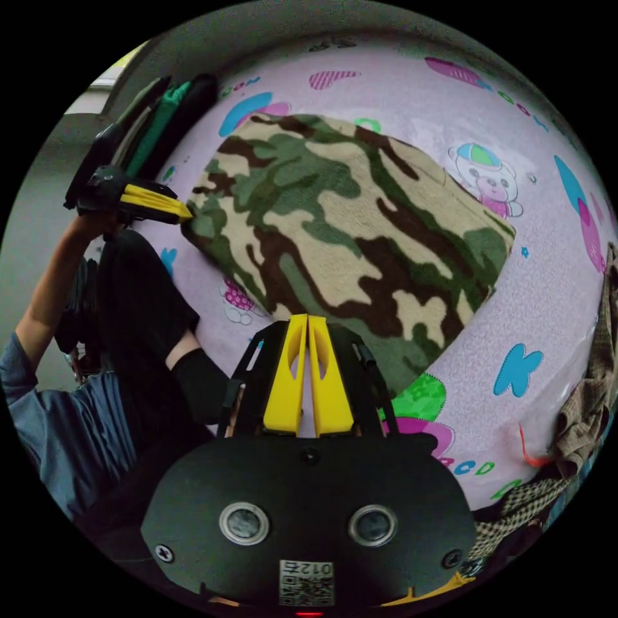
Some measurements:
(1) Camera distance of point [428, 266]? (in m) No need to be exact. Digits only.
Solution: 0.14
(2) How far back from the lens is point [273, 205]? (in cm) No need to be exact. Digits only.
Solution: 19
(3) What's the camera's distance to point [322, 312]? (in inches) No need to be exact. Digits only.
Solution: 7
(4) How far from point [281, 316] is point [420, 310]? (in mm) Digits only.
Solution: 147
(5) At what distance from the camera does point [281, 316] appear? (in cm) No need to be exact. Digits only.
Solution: 20
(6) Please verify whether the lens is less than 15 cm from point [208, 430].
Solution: nope
